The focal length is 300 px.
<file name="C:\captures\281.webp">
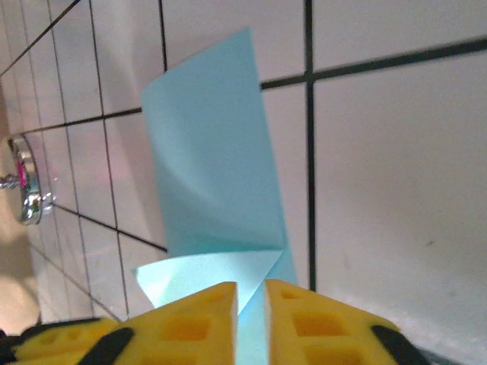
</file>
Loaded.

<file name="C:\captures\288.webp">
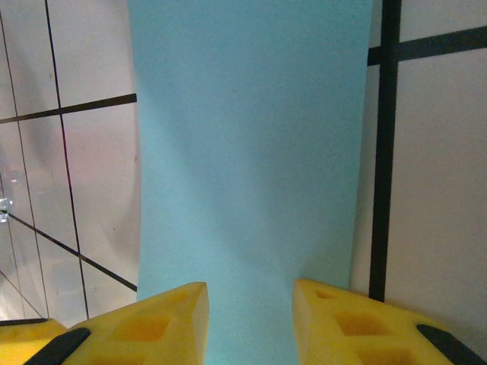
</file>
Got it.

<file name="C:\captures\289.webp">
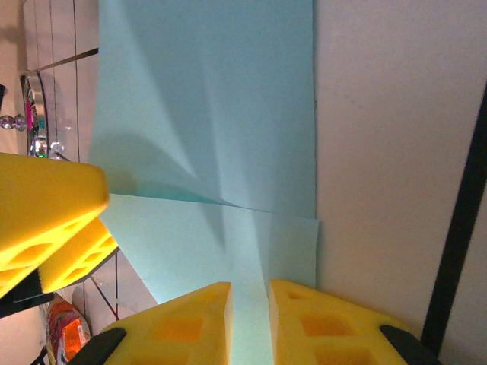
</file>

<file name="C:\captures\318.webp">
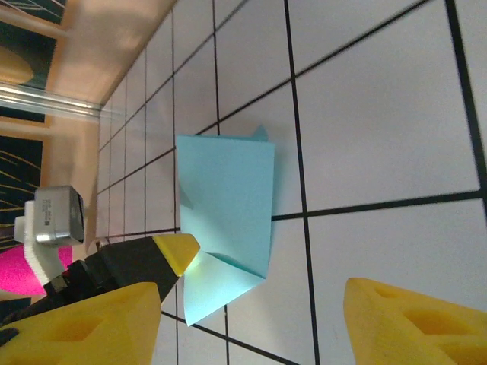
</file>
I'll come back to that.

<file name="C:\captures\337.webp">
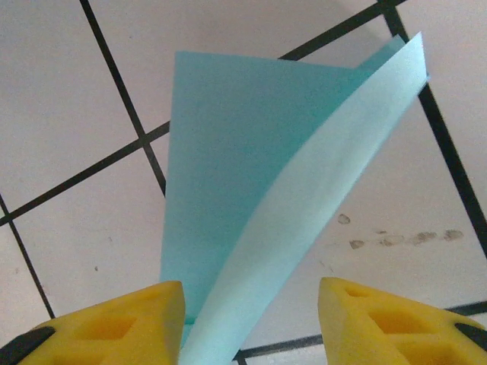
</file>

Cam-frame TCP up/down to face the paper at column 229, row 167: up
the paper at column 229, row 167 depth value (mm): 115
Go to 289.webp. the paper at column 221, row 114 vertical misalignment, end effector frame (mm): 46 up
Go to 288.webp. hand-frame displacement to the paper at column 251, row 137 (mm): 0 right / 43 up / 26 forward
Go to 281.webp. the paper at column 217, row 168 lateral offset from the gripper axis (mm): 17 left
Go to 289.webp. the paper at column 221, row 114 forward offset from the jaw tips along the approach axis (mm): 43
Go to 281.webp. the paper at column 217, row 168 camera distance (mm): 164
